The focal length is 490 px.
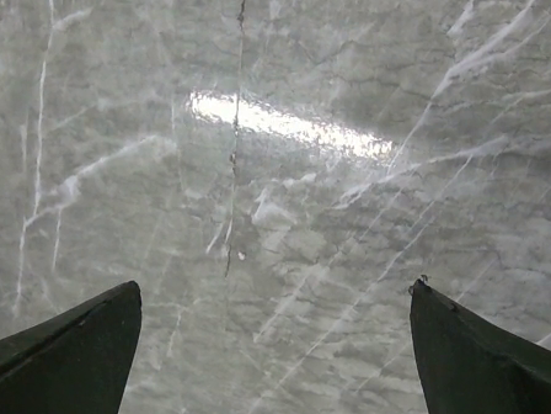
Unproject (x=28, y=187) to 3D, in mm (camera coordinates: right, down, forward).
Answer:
(-164, -12, 325)

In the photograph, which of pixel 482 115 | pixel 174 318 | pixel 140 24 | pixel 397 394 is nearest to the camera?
pixel 482 115

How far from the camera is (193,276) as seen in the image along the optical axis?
0.293 metres

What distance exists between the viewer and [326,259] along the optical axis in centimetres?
24.6

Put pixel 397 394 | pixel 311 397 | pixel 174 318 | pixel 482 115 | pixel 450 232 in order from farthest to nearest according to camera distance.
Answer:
pixel 174 318
pixel 311 397
pixel 397 394
pixel 450 232
pixel 482 115

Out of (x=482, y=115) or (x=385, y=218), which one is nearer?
(x=482, y=115)

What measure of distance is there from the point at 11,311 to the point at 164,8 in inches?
11.83

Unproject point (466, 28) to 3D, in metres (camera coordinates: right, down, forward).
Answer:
(0.071, -0.065, 0.179)

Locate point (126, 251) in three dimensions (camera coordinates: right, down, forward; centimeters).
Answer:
(-9.5, 2.9, 31.0)

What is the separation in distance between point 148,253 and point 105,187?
47mm

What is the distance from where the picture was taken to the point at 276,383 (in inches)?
11.84

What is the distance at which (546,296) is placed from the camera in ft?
0.672

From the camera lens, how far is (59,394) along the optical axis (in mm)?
98

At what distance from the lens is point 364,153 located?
215 millimetres

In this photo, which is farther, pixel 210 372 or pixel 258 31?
pixel 210 372

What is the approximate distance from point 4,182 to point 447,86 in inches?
11.50

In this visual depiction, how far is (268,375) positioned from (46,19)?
0.238 metres

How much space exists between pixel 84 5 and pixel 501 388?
0.251 m

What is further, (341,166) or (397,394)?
(397,394)

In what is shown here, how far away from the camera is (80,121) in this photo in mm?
281

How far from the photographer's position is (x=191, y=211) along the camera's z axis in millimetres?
272

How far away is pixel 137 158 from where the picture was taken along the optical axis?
0.273m

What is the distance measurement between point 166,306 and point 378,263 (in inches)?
5.92
